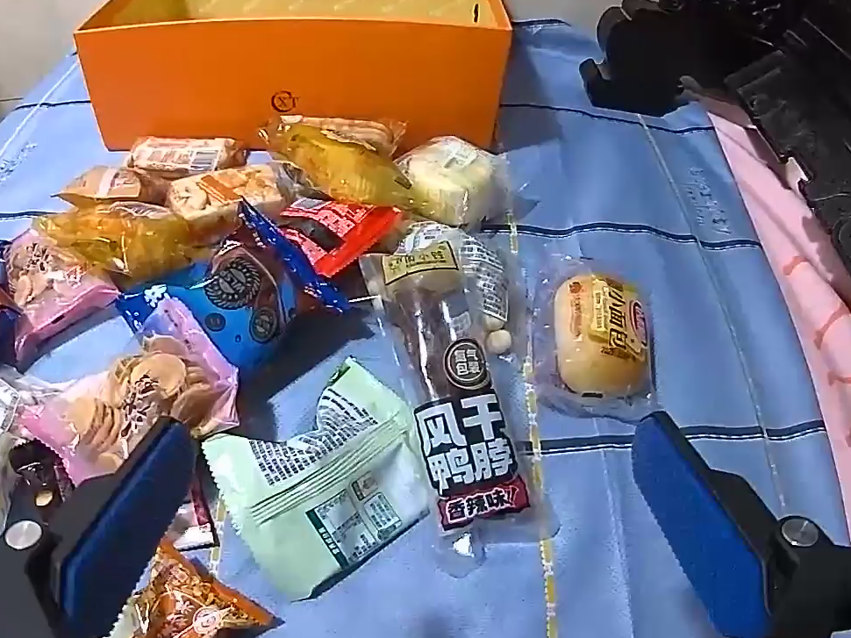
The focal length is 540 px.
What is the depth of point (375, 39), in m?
0.345
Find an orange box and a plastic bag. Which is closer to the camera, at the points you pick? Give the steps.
Orange box: pixel (216, 41), depth ≈ 33.8 cm
Plastic bag: pixel (590, 331), depth ≈ 27.1 cm
Comparison: 27.1 < 33.8
Answer: plastic bag
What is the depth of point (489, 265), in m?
0.301
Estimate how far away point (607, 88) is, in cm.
49.3
